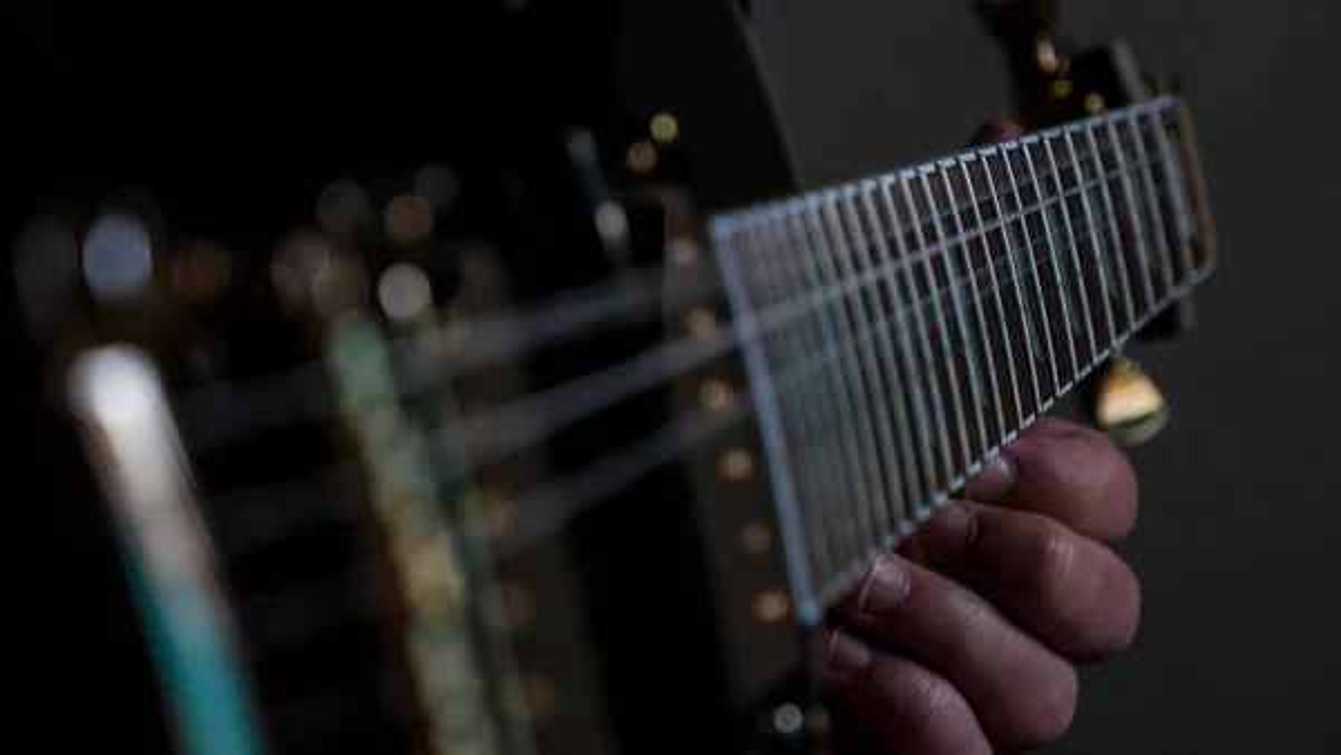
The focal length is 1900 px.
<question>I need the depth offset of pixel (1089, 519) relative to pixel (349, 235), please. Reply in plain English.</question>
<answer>That's about 24.1 cm.</answer>
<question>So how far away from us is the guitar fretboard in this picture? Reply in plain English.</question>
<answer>Depth: 40.0 cm.</answer>
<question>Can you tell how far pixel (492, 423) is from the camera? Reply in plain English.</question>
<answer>Its depth is about 29.9 cm.</answer>
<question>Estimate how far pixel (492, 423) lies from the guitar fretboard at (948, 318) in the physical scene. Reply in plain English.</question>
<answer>Approximately 13.4 cm.</answer>
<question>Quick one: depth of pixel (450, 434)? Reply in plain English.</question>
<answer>29.3 cm.</answer>
